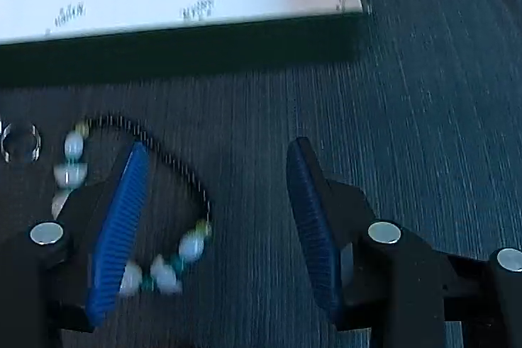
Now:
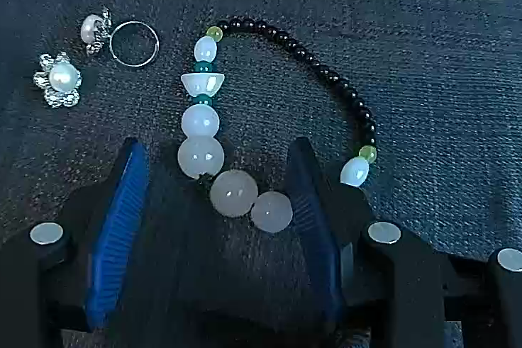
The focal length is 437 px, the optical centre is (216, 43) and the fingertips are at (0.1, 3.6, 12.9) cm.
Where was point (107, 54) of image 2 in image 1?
[1, 153]
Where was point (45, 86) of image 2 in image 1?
out of view
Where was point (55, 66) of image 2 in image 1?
out of view
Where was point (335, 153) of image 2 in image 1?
[177, 230]
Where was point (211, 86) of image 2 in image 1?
[77, 178]
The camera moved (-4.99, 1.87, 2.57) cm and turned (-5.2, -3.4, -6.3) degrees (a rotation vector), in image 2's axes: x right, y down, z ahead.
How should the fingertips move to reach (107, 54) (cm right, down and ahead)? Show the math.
Same point in image 1: (1, 153)
Lens distortion: too large to triangulate
Estimated depth ~ 16.3 cm
Right of the camera = (x - centre x) * depth / focal length = (107 - 216) * 16.3 / 437 = -4.1 cm
Down from the camera = (y - centre y) * depth / focal length = (54 - 43) * 16.3 / 437 = 0.4 cm
Offset = (right, down, depth) - fingertips = (-4.1, 0.4, 16.3) - (0.1, 3.6, 12.9) = (-4.2, -3.2, 3.4) cm
Between the fingers? no
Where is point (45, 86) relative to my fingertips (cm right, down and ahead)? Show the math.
Same point in image 1: out of view, so can't triangulate
Estimated depth ~ 14.2 cm
Right of the camera ~ -5.9 cm
Down from the camera ~ 1.5 cm
Offset = (right, down, depth) - fingertips = (-5.9, 1.5, 14.2) - (0.1, 3.6, 12.9) = (-6.0, -2.1, 1.3) cm
Between the fingers? no
